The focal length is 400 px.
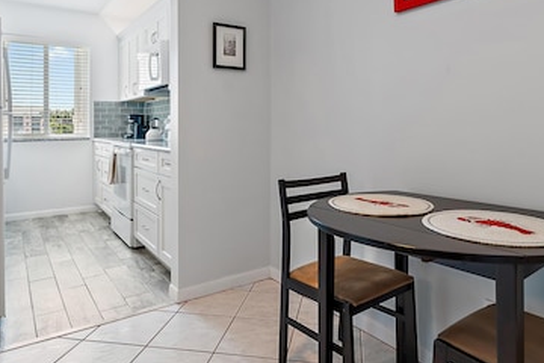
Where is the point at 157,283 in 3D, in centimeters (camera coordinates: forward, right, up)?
(293, -79, -69)

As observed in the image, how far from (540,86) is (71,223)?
4689 millimetres

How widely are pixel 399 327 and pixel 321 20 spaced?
1685 millimetres

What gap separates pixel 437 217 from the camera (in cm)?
135

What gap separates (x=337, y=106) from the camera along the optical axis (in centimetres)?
226

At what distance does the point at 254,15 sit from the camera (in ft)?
8.77

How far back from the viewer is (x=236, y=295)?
8.84ft

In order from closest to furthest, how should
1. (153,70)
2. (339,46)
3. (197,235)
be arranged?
1. (339,46)
2. (197,235)
3. (153,70)

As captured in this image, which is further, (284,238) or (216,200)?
(216,200)

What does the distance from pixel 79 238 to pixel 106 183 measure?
681mm

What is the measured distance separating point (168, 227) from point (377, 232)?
1.88 meters

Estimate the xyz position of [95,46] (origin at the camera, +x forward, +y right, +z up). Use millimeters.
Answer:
(5105, -2274, 1769)

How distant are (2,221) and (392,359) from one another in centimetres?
208

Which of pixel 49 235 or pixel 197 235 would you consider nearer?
pixel 197 235

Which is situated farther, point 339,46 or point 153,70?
point 153,70

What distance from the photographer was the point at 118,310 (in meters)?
2.53

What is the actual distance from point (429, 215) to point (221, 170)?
1.58 m

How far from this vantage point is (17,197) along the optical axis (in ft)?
15.8

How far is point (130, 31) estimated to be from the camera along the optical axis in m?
4.66

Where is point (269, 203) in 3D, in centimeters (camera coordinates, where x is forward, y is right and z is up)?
(290, -1, -14)

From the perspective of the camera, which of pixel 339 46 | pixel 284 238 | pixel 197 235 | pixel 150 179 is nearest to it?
pixel 284 238

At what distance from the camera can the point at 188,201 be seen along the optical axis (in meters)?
2.57

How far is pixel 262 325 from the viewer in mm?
2294
